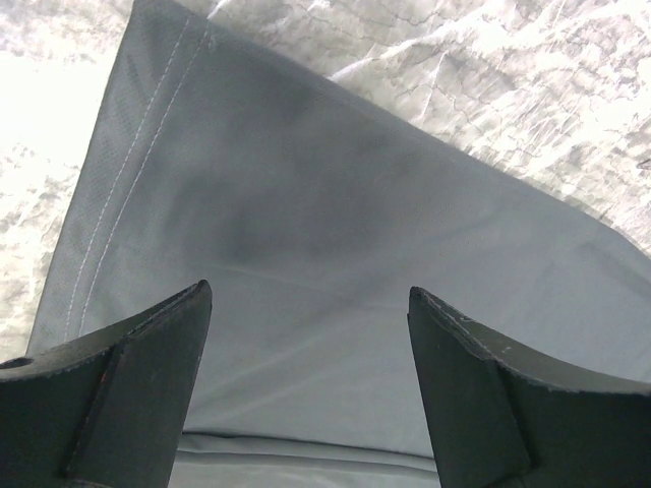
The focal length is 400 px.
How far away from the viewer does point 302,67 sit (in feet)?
0.513

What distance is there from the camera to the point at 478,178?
20.3 centimetres

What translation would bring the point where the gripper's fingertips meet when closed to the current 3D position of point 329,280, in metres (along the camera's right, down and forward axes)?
(0.009, 0.000, 0.064)

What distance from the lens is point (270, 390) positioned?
24.5 centimetres

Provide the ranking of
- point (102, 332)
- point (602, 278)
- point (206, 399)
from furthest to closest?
1. point (602, 278)
2. point (206, 399)
3. point (102, 332)

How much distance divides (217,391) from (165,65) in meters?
0.177

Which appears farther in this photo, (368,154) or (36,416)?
(368,154)

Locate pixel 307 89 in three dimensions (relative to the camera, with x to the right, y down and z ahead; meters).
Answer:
(-0.007, -0.064, 0.161)

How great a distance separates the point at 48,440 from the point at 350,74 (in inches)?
5.99

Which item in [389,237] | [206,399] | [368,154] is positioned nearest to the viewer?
[368,154]

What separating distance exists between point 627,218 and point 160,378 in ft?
0.910

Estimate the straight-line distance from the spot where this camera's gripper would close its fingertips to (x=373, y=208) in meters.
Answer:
0.068

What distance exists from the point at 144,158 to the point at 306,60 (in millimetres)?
75

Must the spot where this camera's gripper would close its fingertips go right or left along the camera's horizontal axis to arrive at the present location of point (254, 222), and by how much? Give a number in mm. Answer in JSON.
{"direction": "left", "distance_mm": 26}

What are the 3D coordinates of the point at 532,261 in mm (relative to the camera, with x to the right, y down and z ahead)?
(129, 9, 244)

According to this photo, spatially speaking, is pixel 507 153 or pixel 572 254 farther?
pixel 572 254

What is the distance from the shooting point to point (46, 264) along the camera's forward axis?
171 mm

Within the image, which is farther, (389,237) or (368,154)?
(389,237)

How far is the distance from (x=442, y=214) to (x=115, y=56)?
161 mm

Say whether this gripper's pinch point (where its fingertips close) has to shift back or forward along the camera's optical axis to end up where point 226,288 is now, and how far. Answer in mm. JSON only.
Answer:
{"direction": "forward", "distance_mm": 50}

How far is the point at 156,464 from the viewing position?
0.104m

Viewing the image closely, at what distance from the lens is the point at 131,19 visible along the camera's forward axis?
0.135m

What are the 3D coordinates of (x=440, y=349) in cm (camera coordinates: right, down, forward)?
(3.2, 2.8, 10.8)

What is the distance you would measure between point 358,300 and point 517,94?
0.131 metres

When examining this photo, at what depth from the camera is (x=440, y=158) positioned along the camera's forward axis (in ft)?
0.630

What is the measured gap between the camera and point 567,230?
0.239 m

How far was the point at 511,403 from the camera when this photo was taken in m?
0.068
